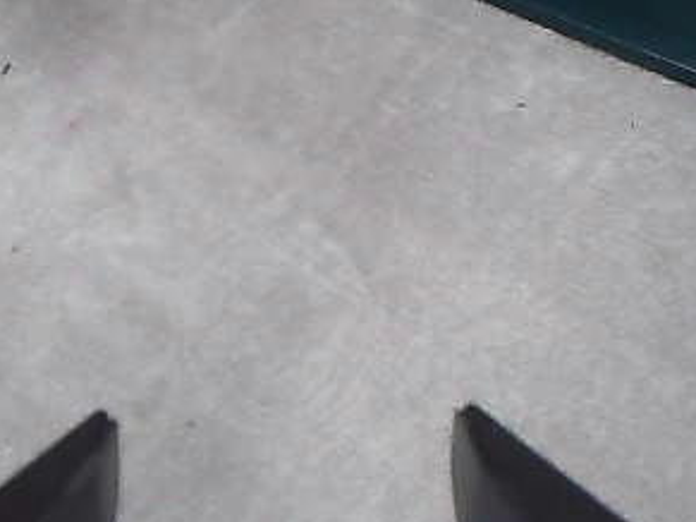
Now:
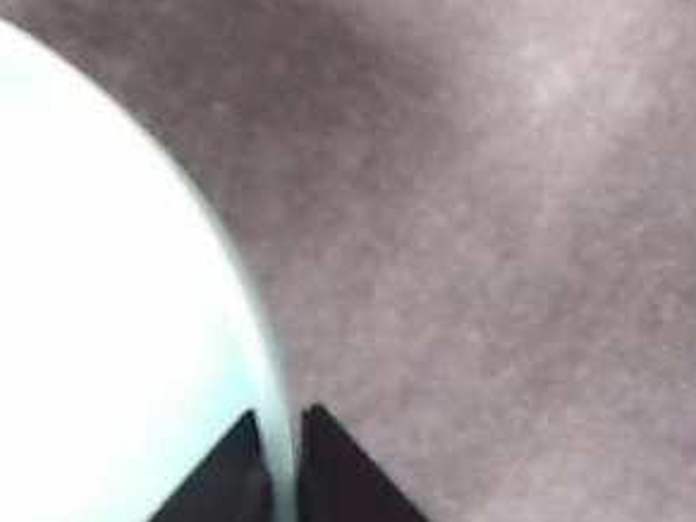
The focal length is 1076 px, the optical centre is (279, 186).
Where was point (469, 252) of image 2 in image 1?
[523, 242]
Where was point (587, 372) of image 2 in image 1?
[582, 300]
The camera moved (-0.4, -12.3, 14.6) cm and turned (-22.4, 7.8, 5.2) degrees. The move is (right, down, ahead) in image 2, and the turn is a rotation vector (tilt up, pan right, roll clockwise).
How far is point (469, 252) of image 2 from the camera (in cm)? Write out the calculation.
Same point in image 1: (523, 242)
Lens distortion: small
Corrected for the turn = (523, 242) rotated by (22.4, -7.8, -5.2) degrees = (366, -207)
Parallax in y = -207 - 252 = -459 px
Pixels from centre = -207 - 186 = -393 px
Depth = (focal length * move down - pixels from centre * move ahead) / parallax = (1076 * (-12.3) - (-393) * 14.6) / (-459) = (-13234.8 - (-5737.8)) / (-459) = -7497 / (-459) = 16.3 cm
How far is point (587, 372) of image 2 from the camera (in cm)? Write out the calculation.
Same point in image 1: (582, 300)
Lens distortion: small
Corrected for the turn = (582, 300) rotated by (22.4, -7.8, -5.2) degrees = (426, -149)
Parallax in y = -149 - 372 = -521 px
Pixels from centre = -149 - 186 = -335 px
Depth = (focal length * move down - pixels from centre * move ahead) / parallax = (1076 * (-12.3) - (-335) * 14.6) / (-521) = (-13234.8 - (-4891)) / (-521) = -8343.8 / (-521) = 16.0 cm
